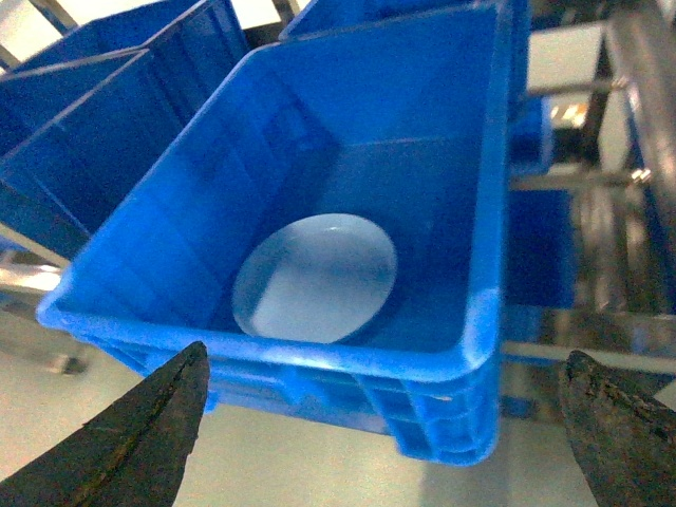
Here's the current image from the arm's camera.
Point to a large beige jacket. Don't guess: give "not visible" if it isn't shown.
not visible
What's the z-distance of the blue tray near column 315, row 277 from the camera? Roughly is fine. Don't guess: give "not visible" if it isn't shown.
Around 48cm.
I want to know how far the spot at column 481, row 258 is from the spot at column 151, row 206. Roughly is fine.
Around 32cm.
